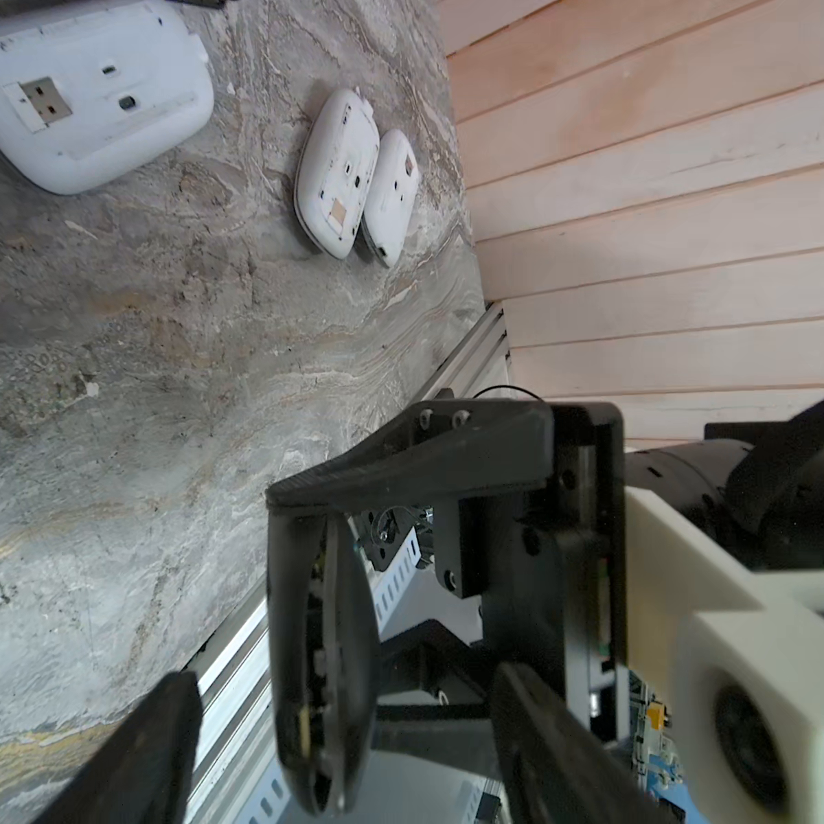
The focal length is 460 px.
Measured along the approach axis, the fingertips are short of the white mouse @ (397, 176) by 34.8 centimeters.
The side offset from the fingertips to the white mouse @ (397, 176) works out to 4.0 centimeters right.
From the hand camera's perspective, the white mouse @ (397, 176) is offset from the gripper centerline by 8.5 centimeters up.
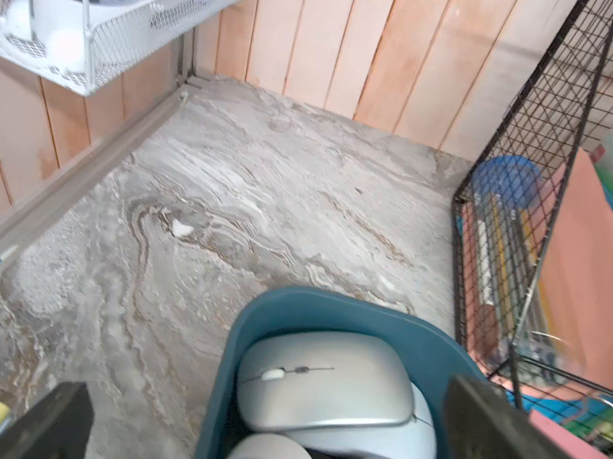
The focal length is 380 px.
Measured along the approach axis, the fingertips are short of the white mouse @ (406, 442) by 7.6 centimeters.
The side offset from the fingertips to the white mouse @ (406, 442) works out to 8.5 centimeters right.
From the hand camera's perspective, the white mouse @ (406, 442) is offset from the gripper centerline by 15.2 centimeters down.
